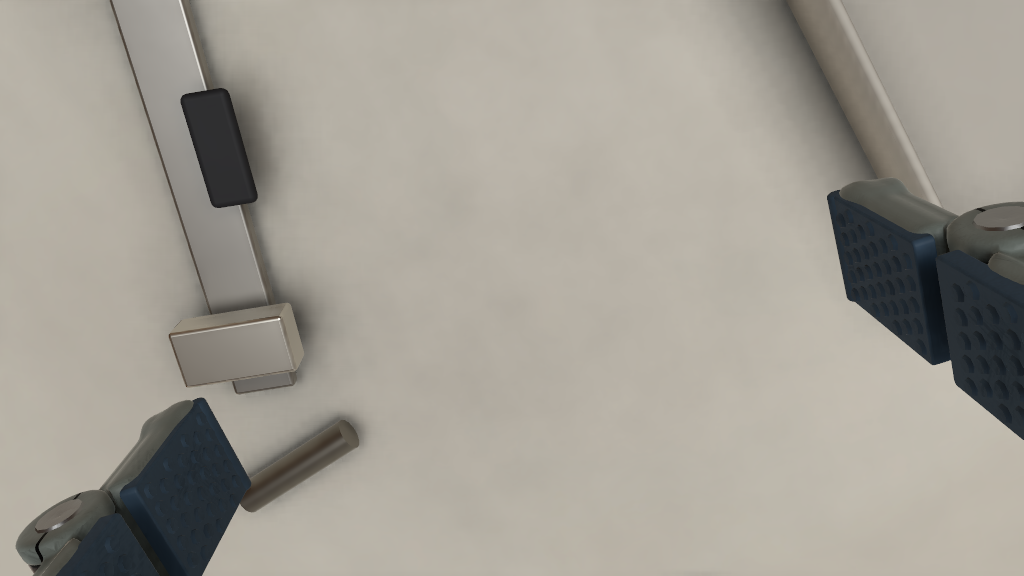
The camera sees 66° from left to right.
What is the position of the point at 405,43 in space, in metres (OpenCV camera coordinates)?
(-0.045, -0.104, 0.335)

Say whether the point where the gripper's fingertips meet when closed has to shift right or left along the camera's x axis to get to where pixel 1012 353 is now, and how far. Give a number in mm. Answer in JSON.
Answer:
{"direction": "right", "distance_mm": 67}

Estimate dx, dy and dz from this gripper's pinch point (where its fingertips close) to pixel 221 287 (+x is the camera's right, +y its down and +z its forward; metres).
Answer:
(-0.136, -0.013, 0.193)

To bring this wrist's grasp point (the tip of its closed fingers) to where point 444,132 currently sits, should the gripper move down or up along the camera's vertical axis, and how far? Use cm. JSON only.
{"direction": "up", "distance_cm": 8.2}

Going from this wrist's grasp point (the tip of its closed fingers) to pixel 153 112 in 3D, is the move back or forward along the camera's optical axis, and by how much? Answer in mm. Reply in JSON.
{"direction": "forward", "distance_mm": 164}

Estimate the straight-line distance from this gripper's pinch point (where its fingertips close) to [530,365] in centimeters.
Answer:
22.3

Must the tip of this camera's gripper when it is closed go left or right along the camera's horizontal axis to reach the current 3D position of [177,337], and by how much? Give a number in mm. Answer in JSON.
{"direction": "left", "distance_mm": 149}

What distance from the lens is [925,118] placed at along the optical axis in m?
0.351

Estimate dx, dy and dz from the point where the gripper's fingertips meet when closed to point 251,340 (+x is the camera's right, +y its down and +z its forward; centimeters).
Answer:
(-11.7, 1.0, 17.8)

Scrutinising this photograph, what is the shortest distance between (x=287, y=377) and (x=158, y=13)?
0.558 ft

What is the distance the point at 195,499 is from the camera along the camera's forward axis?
15.8cm

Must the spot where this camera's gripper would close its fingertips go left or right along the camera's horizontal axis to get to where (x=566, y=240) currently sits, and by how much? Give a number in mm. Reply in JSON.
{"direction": "right", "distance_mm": 24}

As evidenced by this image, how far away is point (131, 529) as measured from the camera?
145 millimetres

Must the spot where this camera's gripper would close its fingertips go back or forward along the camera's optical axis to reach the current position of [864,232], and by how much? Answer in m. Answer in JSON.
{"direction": "back", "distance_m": 0.024}

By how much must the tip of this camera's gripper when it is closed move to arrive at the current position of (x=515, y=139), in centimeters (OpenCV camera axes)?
(0.0, -7.9, 18.2)

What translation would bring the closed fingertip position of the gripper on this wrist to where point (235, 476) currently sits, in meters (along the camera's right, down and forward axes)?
(-0.063, 0.029, 0.004)

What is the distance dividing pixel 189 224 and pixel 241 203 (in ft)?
0.123

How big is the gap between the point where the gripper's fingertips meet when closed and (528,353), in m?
0.220

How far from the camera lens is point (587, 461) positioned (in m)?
0.413

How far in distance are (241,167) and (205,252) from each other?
54 mm
